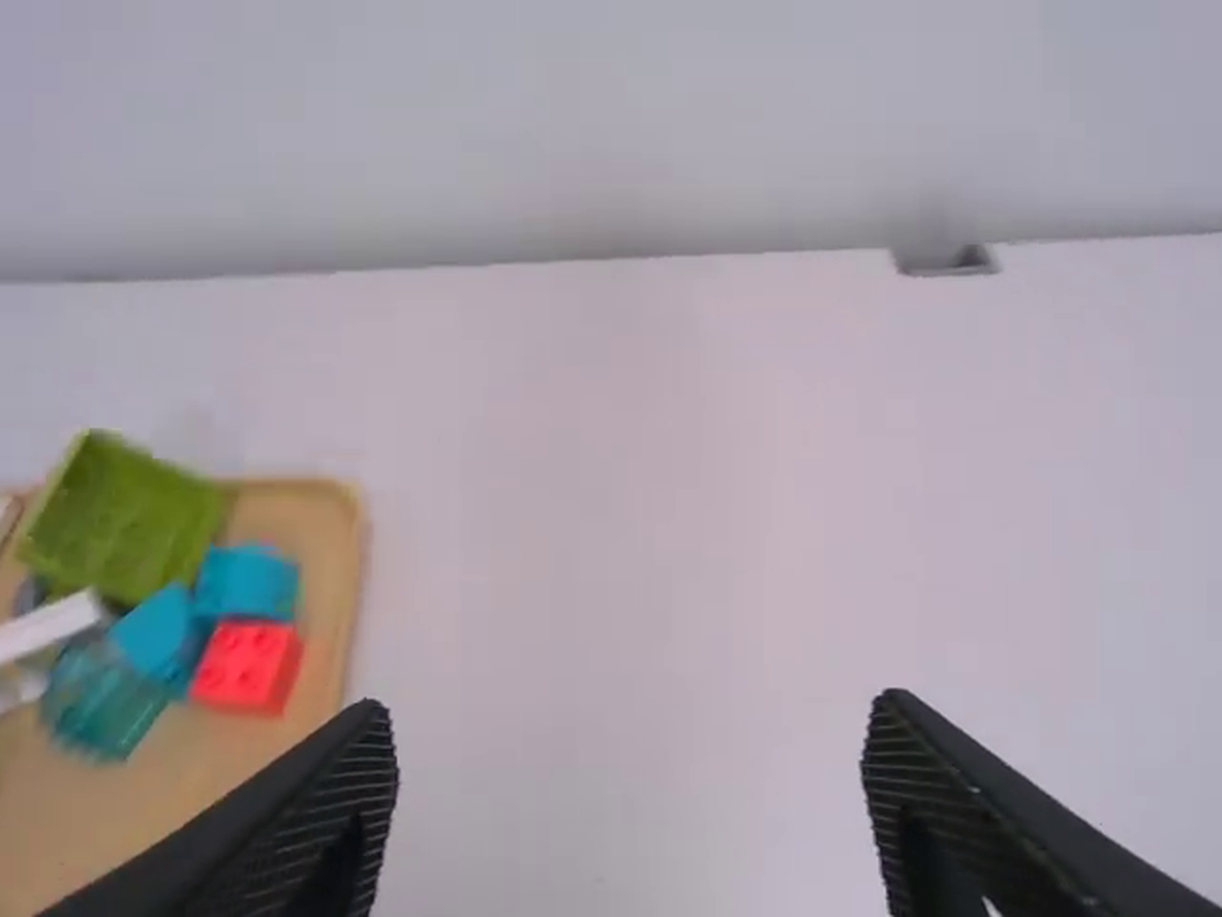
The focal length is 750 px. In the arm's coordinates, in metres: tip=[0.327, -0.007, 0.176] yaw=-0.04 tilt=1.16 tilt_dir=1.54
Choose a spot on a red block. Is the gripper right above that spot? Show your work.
Red block: pixel (251, 665)
Where the gripper would land: below the picture
Offset right in the picture ≈ -0.152 m
Offset up in the picture ≈ 0.095 m
Picture right, in the arm's axes = (cos(yaw), sin(yaw)) = (cos(-0.04), sin(-0.04)) = (0.999, -0.040)
Picture up, in the arm's axes = (-sin(yaw), cos(yaw)) = (0.040, 0.999)
Move = offset right × picture right + offset up × picture up = -0.152 × (0.999, -0.040) + 0.095 × (0.040, 0.999) = (-0.148, 0.101) m
Target = tip + move = (0.327, -0.007) + (-0.148, 0.101) = (0.179, 0.094) m
Distance to move = √((-0.148)² + 0.101²) = 0.179 m
Lined up (within 0.02 m)? 0.179 ≥ 0.02, so no
